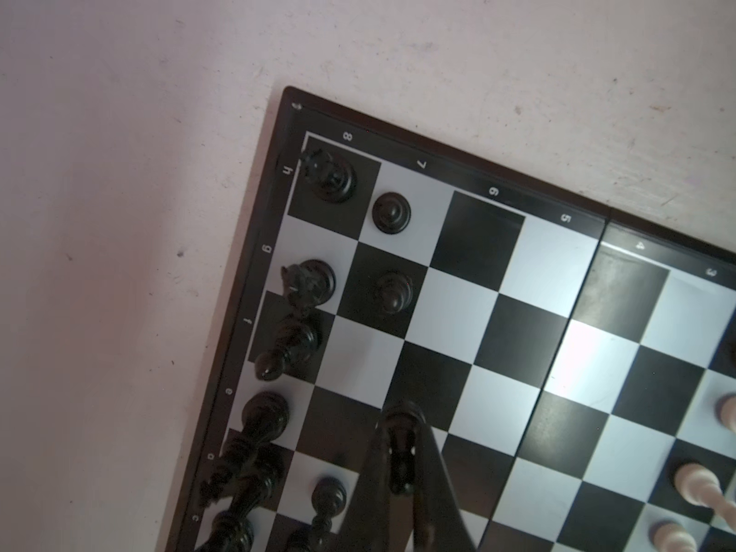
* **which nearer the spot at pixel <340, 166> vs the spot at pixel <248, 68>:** the spot at pixel <340, 166>
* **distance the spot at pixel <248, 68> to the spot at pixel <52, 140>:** 10.0 cm
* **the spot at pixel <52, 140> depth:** 16.0 cm
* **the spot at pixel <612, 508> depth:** 13.4 cm
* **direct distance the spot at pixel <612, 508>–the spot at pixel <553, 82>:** 18.4 cm
